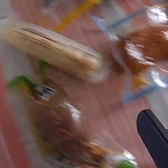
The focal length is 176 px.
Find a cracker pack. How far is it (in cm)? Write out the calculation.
Position in the image: (51, 50)
Opposite edges: (43, 61), (56, 32)
Size in pixels = sqrt((56 - 43)^2 + (61 - 32)^2) = 32 px
Real size ≈ 2.5 cm
Distance = focal length * real size / size in pixels = 176 * 2.5 / 32 = 13.8 cm
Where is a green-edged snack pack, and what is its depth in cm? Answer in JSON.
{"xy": [71, 138], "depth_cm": 11.2}
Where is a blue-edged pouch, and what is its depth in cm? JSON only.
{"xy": [151, 47], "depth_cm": 15.0}
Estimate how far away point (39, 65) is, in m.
0.154
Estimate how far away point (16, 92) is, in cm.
14.2
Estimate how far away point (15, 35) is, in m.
0.139
